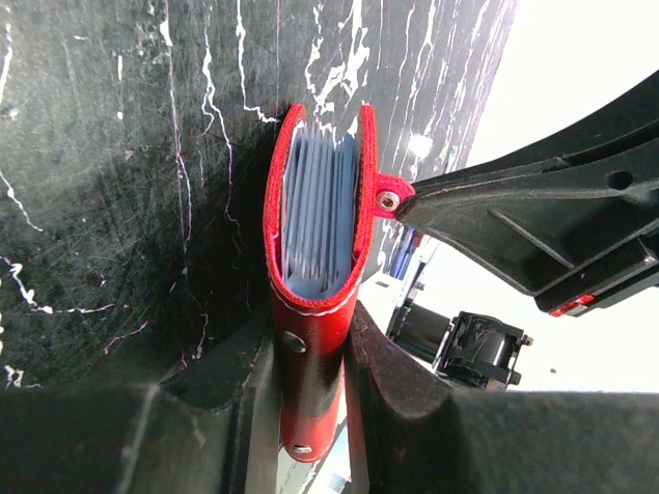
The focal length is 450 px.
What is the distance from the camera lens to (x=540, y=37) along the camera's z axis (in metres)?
0.572

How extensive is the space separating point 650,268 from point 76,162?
0.678 feet

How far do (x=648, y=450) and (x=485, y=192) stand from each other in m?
0.156

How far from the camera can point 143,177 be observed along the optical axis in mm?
93

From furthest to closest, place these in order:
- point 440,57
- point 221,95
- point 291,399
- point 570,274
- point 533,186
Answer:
point 440,57, point 570,274, point 533,186, point 291,399, point 221,95

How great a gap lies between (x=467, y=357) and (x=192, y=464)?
48.6 centimetres

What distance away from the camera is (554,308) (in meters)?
0.203

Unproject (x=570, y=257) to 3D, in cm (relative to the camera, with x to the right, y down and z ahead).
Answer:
(10.4, 0.5, 19.5)

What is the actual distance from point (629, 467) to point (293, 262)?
7.9 cm

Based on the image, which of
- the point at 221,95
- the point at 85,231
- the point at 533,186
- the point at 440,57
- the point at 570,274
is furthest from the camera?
the point at 440,57

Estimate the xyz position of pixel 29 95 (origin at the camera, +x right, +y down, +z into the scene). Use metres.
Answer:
(-0.045, -0.023, 0.066)

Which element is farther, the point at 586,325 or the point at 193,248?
the point at 586,325

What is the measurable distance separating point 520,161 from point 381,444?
15.0cm

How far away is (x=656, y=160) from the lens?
0.163 metres

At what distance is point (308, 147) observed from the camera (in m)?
0.120

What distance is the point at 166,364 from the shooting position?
0.420 feet

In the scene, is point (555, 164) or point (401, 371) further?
point (555, 164)

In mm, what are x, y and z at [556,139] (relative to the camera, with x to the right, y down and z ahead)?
(93, -44, 185)

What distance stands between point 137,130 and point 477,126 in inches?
24.81

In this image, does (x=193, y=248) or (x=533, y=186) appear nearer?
(x=193, y=248)

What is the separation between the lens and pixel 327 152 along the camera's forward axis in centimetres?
11.9

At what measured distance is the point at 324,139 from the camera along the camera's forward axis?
122 millimetres

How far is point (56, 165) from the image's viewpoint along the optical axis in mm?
74
